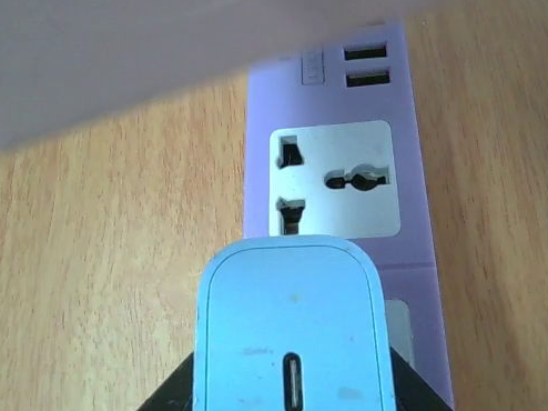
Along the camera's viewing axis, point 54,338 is 14.8 centimetres out.
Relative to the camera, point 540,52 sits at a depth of 15.3 centimetres.
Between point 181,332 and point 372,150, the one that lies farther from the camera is point 181,332.
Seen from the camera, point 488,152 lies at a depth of 14.3 centimetres.
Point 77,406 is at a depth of 13.8 centimetres.
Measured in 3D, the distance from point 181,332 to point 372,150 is 8.2 centimetres.
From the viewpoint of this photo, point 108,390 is 13.8 centimetres away.
